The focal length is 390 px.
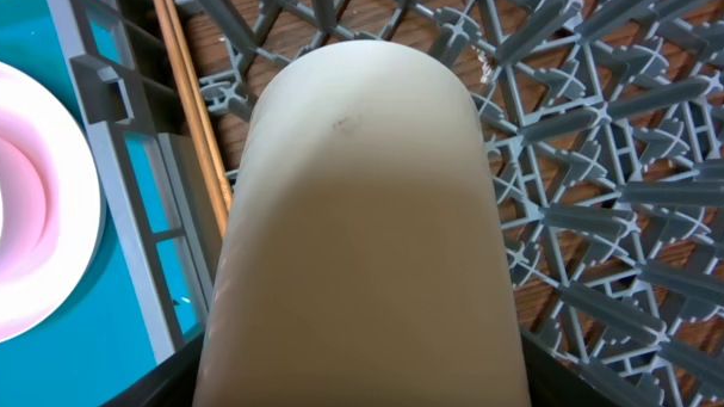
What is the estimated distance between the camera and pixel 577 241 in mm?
256

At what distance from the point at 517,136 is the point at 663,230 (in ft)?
0.371

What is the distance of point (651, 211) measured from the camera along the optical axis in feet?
0.815

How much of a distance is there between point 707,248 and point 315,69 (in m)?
0.293

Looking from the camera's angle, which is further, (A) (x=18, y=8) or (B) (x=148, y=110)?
(A) (x=18, y=8)

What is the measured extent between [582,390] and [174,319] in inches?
6.39

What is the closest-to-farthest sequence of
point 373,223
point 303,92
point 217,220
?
point 373,223, point 303,92, point 217,220

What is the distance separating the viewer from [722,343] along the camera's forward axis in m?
0.258

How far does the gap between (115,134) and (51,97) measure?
0.114 m

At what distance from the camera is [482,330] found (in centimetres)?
6.4

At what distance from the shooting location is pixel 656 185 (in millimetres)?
217

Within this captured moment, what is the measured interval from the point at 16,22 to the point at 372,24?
238 millimetres

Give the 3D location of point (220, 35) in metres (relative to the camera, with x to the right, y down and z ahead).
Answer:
(-0.094, -0.111, 0.253)

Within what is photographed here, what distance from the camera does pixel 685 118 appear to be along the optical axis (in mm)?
245

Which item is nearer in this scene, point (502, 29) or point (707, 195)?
point (707, 195)

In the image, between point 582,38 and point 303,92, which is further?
point 582,38

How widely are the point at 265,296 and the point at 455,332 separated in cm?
3.1

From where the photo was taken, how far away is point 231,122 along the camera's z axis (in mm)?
256

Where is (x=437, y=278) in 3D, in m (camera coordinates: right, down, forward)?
(0.012, 0.012, 0.064)

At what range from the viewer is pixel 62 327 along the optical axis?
0.862 ft

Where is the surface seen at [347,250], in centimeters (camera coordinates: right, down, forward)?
(-0.2, 0.8, 6.5)

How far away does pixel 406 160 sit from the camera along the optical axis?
73mm

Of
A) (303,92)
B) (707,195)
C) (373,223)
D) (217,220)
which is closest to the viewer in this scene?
(373,223)
